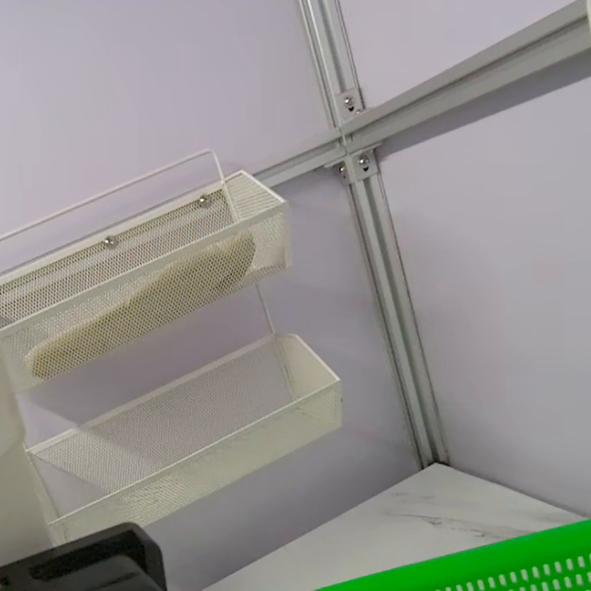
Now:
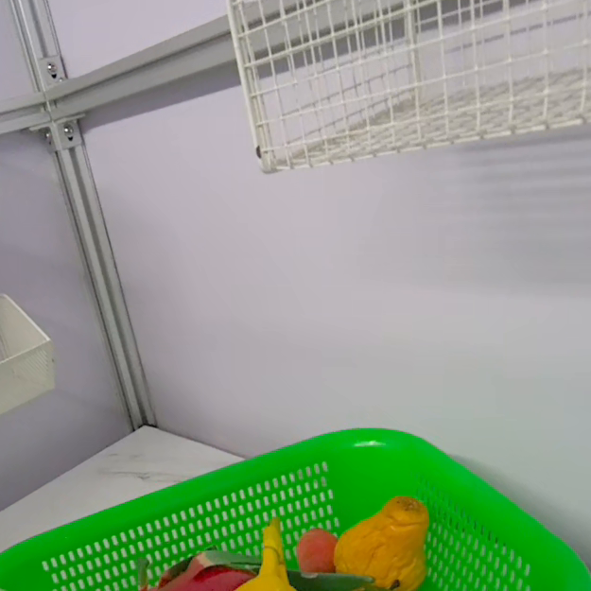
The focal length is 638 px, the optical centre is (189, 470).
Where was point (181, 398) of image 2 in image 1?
[481, 435]
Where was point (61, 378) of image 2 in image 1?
[347, 414]
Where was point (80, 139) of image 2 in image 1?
[376, 168]
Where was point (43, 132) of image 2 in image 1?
[337, 168]
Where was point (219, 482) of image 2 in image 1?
[541, 547]
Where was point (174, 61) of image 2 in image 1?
[491, 71]
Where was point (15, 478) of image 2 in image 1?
[297, 513]
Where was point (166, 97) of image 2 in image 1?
[478, 111]
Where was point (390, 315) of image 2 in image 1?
out of view
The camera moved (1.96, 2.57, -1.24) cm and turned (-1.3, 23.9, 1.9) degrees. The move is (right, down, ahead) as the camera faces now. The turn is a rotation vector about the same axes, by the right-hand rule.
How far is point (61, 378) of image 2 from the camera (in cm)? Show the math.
In image 1: (347, 414)
Lens distortion: small, but non-square pixels can throw off triangulation
Estimated depth ≈ 84.4 cm
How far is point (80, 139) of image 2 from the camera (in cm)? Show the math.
In image 1: (376, 168)
Lens distortion: small, but non-square pixels can throw off triangulation
Estimated depth ≈ 76.3 cm
